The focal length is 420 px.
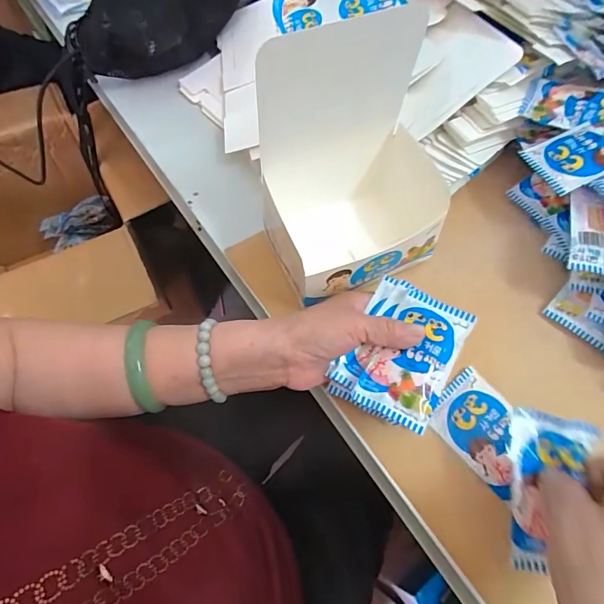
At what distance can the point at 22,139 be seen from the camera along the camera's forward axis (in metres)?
0.654

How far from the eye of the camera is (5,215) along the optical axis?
729mm

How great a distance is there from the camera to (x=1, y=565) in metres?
0.191

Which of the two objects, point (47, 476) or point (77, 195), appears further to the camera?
point (77, 195)

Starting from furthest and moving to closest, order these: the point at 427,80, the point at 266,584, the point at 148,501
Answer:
1. the point at 427,80
2. the point at 266,584
3. the point at 148,501

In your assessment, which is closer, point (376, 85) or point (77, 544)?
point (77, 544)

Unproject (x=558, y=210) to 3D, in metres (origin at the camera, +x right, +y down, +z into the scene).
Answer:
(0.261, -0.093, 0.440)

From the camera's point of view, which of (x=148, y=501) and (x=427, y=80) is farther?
(x=427, y=80)

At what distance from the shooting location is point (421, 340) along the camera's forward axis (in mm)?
332

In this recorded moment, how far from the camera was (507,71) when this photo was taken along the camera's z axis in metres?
0.433

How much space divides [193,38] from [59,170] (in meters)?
0.368

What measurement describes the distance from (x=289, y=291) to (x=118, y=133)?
39.4 cm

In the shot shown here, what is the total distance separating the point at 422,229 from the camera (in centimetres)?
35.9

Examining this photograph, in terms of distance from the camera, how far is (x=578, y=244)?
0.380 metres

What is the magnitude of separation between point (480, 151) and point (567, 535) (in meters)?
0.372

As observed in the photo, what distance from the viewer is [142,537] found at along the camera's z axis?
10.50 inches

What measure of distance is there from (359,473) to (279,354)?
29.1cm

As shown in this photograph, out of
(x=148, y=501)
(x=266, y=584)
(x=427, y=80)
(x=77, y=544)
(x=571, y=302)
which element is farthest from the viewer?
(x=427, y=80)

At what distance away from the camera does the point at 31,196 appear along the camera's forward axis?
0.727 m

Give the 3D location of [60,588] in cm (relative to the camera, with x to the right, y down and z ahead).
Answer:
(-12.2, 14.4, 20.6)

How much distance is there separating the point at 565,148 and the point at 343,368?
11.97 inches

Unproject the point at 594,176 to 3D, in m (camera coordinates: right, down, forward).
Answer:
(0.264, -0.113, 0.391)

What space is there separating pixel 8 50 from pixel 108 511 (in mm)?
1035
